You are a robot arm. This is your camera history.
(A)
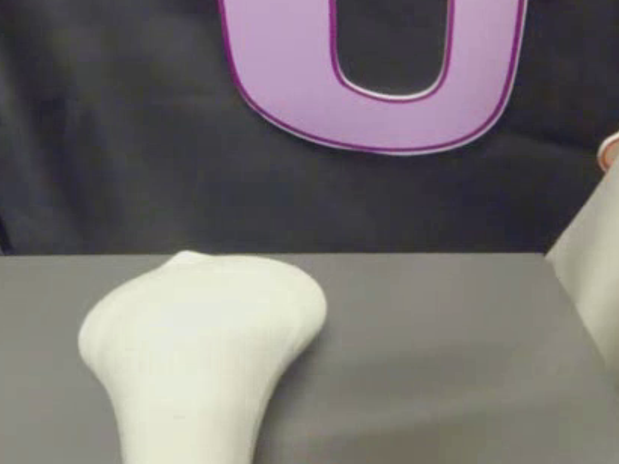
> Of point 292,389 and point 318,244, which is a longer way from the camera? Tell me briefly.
Point 318,244 is the farther one.
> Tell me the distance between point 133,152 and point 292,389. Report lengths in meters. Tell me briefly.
About 0.361 m apart.
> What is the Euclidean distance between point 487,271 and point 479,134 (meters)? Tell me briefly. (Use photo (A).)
Around 0.244 m, point to point.
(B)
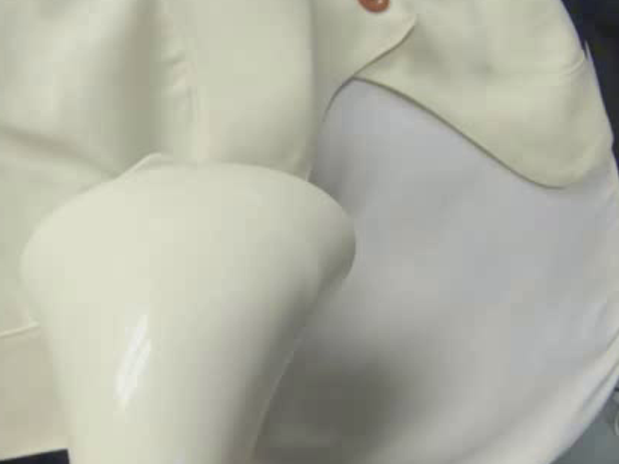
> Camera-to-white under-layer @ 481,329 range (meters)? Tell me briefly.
Around 0.219 m.
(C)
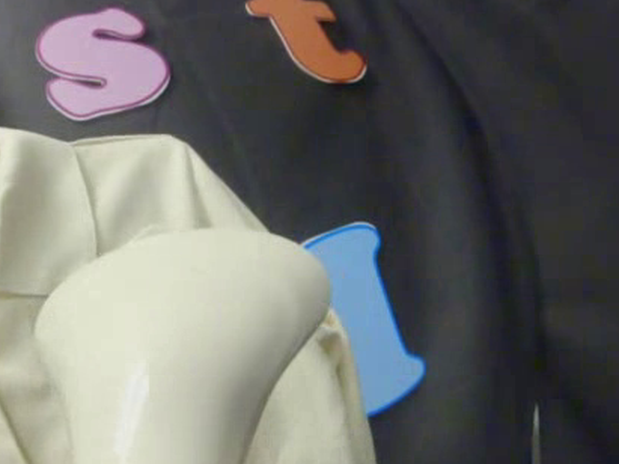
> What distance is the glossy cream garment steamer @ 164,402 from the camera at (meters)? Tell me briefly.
I'd say 0.105 m.
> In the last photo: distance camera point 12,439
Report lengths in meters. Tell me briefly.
It's 0.178 m away.
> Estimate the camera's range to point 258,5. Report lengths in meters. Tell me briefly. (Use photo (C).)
Around 0.821 m.
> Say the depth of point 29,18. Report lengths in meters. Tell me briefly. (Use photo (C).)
Approximately 0.617 m.
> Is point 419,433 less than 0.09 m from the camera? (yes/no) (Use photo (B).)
No
